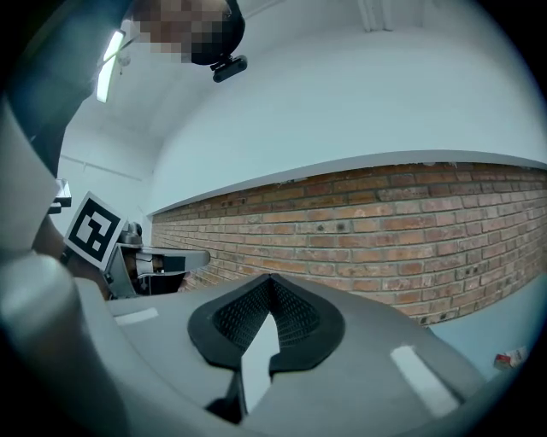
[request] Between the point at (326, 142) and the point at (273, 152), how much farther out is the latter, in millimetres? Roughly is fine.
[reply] 112 millimeters
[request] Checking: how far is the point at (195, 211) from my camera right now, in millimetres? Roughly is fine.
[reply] 1037 millimeters
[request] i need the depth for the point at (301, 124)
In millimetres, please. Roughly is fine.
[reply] 476 millimeters
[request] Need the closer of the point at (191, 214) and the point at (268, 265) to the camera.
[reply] The point at (268, 265)
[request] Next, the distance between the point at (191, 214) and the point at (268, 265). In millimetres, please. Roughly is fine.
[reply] 893 millimeters
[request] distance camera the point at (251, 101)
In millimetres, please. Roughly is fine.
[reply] 685 millimeters
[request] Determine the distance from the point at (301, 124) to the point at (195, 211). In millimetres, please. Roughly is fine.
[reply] 1051 millimeters
